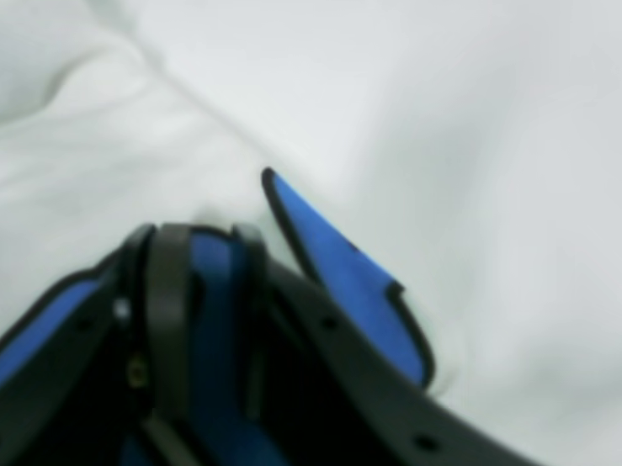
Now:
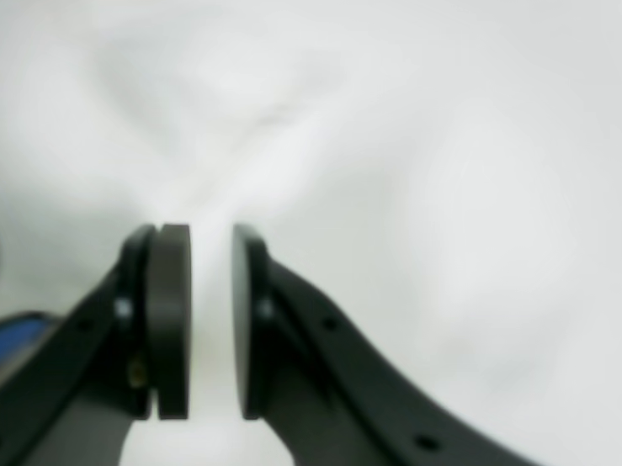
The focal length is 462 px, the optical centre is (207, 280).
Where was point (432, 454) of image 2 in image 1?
on the gripper
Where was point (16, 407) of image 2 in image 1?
on the gripper
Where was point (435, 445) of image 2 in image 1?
on the gripper
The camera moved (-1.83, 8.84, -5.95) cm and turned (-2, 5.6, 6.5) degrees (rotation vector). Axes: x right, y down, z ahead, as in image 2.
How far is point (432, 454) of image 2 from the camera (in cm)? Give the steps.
In image 1: it moves with the camera, so can't triangulate
Depth ≈ 5.5 cm
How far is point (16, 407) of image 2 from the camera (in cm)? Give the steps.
In image 1: it moves with the camera, so can't triangulate
Depth ≈ 6.4 cm
